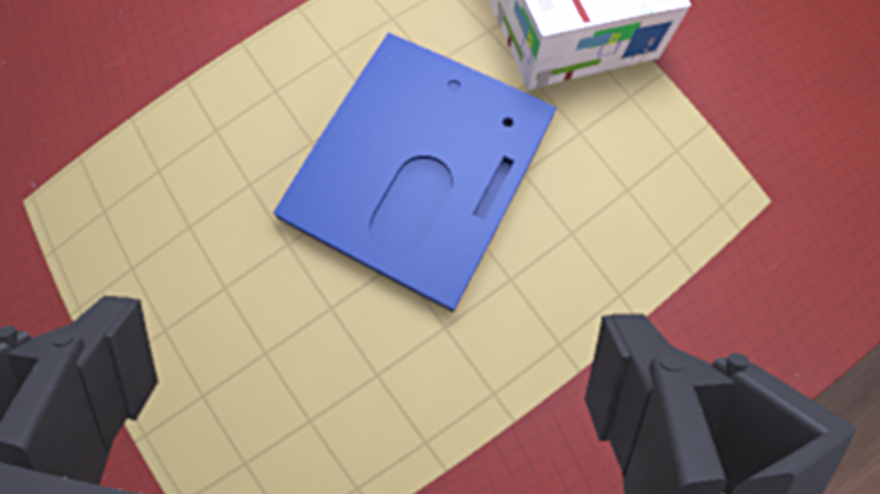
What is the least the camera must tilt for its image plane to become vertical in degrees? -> 76
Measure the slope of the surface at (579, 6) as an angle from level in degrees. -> 0
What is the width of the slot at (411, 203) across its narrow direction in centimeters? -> 4
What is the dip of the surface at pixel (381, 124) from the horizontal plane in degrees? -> 0
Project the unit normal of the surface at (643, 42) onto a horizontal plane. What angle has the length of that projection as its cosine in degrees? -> 0
